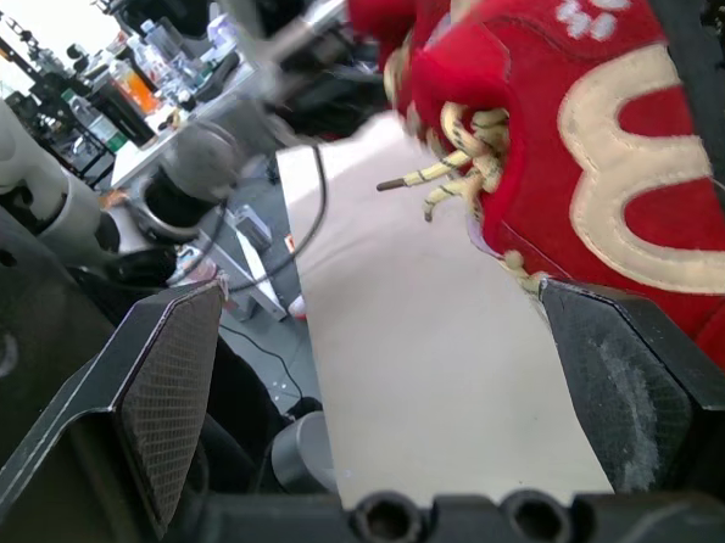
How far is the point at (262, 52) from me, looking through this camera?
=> 27.6 centimetres, roughly.
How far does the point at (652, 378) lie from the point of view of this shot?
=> 6.7 centimetres.
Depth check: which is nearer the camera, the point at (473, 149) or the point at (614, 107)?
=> Going with the point at (614, 107).
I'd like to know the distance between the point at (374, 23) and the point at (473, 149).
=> About 9.3 centimetres.
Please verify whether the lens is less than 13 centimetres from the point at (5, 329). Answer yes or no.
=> No.
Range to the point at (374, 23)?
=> Somewhere near 19.7 centimetres.
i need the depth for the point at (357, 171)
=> It's roughly 53.8 centimetres from the lens.
